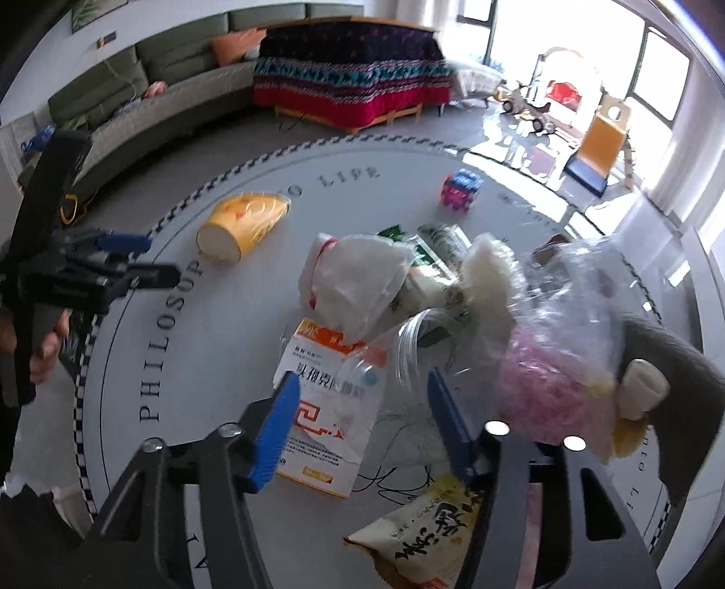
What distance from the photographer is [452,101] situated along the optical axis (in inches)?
55.29

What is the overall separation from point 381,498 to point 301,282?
177mm

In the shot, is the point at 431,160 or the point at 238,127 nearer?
the point at 431,160

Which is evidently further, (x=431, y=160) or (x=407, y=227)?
(x=431, y=160)

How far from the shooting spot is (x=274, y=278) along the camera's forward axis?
0.249 metres

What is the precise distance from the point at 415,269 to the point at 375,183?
0.192 metres

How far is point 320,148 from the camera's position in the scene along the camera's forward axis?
1.261 ft

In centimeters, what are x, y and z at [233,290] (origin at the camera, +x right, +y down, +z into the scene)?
(-12.3, -1.5, 23.9)

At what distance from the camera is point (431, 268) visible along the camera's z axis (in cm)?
20.3

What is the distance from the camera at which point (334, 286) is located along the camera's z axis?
19.1 cm

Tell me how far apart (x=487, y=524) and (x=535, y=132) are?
281.2cm

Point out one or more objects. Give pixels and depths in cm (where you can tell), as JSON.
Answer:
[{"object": "white crumpled bag", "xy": [357, 281], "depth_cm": 18.7}, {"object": "clear plastic jar", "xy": [399, 354]}, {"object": "orange-and-white medicine box", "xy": [326, 407], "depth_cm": 16.5}, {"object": "snack packet", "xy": [421, 525], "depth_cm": 10.7}]

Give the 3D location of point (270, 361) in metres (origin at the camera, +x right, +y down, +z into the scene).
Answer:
(-0.074, 0.043, 0.207)

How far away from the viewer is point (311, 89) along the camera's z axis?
108.0 centimetres

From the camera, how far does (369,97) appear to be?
3.337 feet

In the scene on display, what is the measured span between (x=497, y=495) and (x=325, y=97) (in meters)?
1.504

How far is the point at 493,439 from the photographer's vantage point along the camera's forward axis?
0.226 feet

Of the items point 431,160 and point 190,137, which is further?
point 190,137
